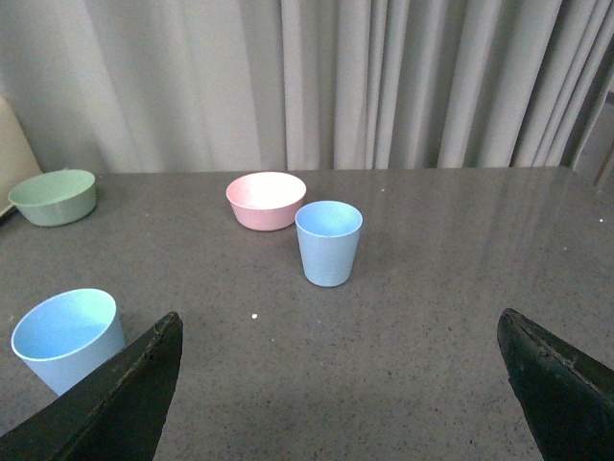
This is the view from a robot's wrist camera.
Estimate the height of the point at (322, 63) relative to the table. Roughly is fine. 19 centimetres.
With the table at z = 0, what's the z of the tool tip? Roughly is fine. 23 centimetres.
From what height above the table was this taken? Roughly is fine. 30 centimetres.
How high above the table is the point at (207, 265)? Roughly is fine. 0 centimetres.
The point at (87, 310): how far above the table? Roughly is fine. 6 centimetres.
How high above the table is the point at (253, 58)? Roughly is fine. 20 centimetres.
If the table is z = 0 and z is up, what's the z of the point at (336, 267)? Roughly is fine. 3 centimetres.
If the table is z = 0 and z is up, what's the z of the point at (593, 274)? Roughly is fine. 0 centimetres.
